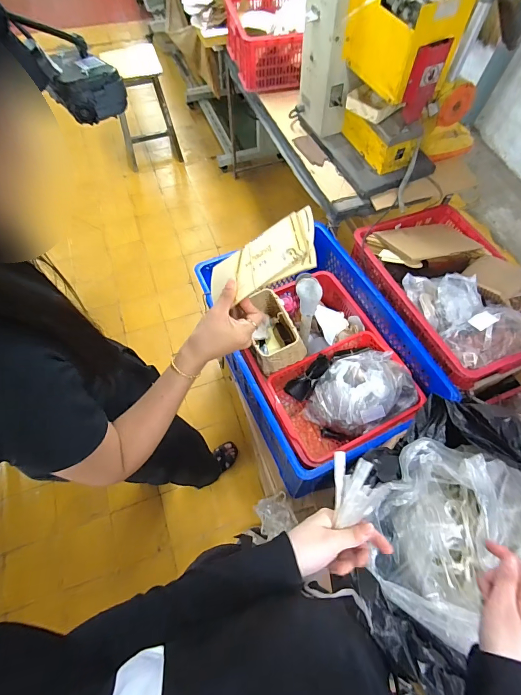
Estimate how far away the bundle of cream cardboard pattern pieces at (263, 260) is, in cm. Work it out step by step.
Opposite edges: (210, 283), (314, 235)
Real size ≈ 15.7 cm
Size in pixels = √((314 - 210)² + (283 - 235)²) = 115 px
Focal length ≈ 350 px
Distance = focal length · real size / size in pixels = 350 · 15.7 / 115 = 47.8 cm
